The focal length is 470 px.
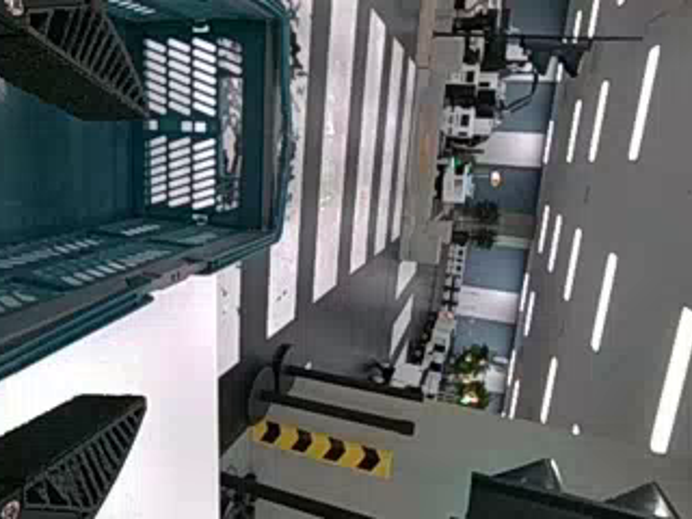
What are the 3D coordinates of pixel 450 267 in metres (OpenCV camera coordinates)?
(3.255, 0.234, 14.843)

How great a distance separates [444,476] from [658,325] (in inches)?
117.56

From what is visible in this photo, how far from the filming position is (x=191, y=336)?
0.595 meters

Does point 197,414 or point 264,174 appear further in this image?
point 197,414

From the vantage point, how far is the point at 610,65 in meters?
7.482

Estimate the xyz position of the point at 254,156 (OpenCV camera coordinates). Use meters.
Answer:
(-0.082, -0.092, 0.415)

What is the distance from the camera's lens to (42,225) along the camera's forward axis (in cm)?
36.1

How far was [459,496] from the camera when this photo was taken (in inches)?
94.38

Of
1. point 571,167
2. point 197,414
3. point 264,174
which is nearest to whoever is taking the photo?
point 264,174

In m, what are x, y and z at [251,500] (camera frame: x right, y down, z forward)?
(-0.539, 1.380, 2.650)

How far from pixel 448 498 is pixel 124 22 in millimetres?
2563

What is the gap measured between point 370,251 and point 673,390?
2838 mm

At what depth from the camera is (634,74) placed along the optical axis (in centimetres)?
610.8

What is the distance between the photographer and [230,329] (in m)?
2.254

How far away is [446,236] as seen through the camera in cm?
857.2

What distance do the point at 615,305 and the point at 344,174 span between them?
3.881 meters

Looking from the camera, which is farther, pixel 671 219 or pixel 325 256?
pixel 671 219

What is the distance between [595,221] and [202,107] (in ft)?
25.310

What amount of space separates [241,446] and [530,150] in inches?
536.79

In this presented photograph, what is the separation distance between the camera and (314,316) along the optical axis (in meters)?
3.507

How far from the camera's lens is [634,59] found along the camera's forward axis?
6196 millimetres

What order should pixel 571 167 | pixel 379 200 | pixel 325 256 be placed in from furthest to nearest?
pixel 571 167, pixel 379 200, pixel 325 256

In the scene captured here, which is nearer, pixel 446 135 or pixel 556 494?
pixel 556 494
